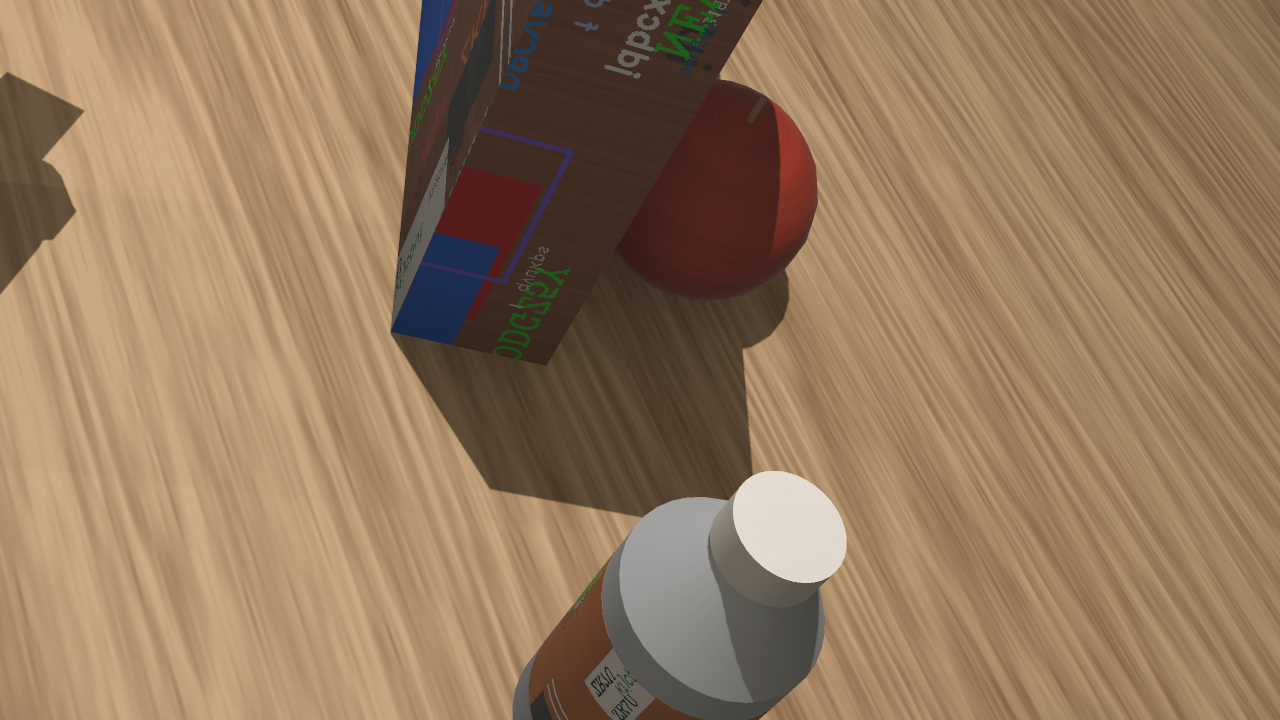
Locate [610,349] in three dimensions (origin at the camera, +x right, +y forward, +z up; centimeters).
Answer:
(-1.0, 52.7, 0.4)

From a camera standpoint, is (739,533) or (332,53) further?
(332,53)

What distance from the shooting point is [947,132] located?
0.679m

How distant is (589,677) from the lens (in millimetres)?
385

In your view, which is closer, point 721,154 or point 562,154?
point 562,154

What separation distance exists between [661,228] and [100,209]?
18.2 cm

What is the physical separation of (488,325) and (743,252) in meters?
0.090

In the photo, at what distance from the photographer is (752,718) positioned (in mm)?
378

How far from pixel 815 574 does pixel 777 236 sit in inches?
7.43

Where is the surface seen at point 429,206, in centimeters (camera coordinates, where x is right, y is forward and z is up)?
(-6.7, 47.3, 4.9)

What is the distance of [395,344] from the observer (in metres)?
0.492

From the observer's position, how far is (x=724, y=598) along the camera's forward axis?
354 millimetres

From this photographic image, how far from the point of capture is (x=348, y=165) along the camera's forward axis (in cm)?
52.9

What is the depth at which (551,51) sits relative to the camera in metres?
0.397

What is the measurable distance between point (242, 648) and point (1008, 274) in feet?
1.208

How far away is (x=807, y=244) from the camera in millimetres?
599

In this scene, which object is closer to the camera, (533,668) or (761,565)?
(761,565)
